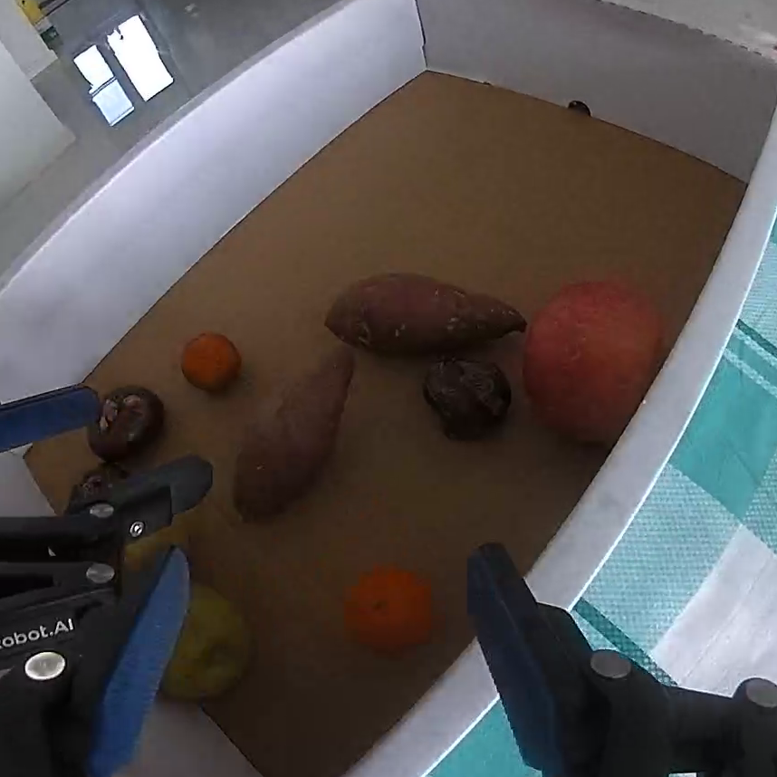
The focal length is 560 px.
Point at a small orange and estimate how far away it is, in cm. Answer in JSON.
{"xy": [388, 609], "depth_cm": 20.4}
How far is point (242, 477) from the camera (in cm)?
24.9
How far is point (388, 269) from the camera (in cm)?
31.1
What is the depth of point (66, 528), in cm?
13.5
